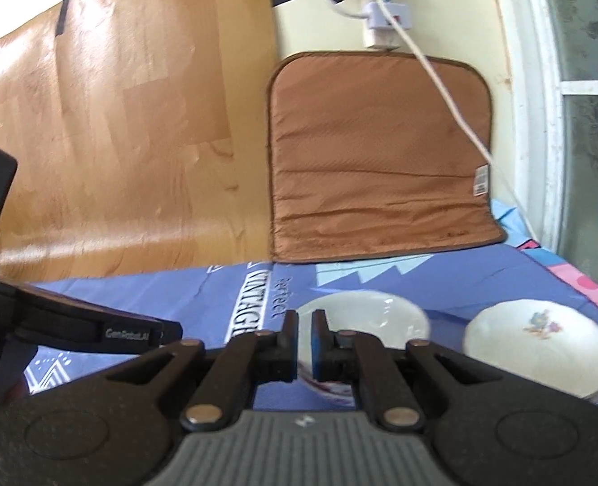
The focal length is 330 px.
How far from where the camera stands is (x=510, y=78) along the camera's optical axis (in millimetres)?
464

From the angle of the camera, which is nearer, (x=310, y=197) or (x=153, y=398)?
(x=153, y=398)

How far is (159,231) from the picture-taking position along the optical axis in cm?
55.6

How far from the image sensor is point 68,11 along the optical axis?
15.99 inches

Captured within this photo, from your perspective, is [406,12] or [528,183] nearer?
[406,12]

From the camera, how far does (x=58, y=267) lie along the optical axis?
0.542 m

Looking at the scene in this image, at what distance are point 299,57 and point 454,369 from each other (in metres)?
0.489

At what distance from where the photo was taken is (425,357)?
0.254 feet

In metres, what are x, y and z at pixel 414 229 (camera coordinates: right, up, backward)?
(0.182, 0.021, -0.508)

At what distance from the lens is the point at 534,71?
0.418 meters

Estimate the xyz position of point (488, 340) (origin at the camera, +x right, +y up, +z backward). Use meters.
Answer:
(0.139, -0.072, -0.210)

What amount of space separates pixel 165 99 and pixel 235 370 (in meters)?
0.525

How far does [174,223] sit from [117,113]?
0.726 feet

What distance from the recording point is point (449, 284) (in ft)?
1.115

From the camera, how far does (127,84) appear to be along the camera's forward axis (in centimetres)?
46.8

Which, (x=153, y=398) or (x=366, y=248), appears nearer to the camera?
(x=153, y=398)

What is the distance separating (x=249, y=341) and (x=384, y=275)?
324mm

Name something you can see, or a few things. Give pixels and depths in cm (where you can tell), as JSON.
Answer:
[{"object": "wooden board", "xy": [110, 130], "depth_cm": 49.5}, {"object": "brown padded mat", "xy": [379, 161], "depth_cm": 49.8}, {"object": "power strip", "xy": [384, 13], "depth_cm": 37.8}, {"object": "white cable", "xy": [442, 88]}]
